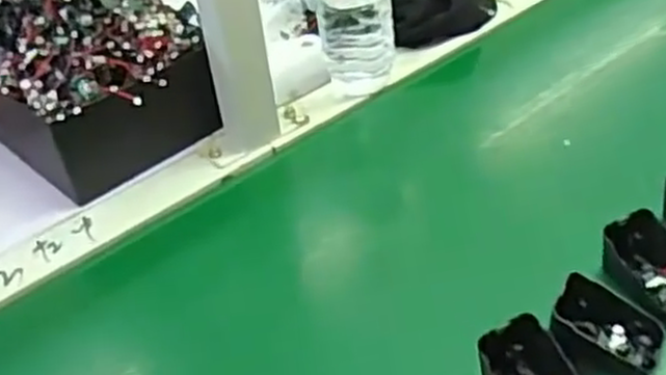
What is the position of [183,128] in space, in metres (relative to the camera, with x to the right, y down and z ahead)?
(-0.129, -0.052, 0.686)

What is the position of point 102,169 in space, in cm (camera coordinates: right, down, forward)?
(-18.5, -1.5, 64.4)

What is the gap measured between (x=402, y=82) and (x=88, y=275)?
13.87 inches

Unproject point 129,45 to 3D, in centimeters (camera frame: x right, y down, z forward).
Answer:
(-16.6, -11.7, 64.3)

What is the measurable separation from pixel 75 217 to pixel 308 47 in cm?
31.6

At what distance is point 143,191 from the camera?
67.2 centimetres

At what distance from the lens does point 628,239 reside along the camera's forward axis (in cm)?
52.3

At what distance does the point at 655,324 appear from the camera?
0.486m

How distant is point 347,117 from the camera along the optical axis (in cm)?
74.9

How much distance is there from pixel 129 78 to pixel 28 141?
6.52 inches

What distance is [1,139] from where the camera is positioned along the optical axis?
0.763 meters

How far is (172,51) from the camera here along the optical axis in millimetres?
669

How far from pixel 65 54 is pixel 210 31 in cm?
12.1

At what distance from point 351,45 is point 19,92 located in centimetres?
29.2

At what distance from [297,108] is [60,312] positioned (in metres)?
0.269

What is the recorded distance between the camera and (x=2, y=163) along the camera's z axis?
745 mm

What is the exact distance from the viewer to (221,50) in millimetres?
643

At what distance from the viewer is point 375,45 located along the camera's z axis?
0.740 metres
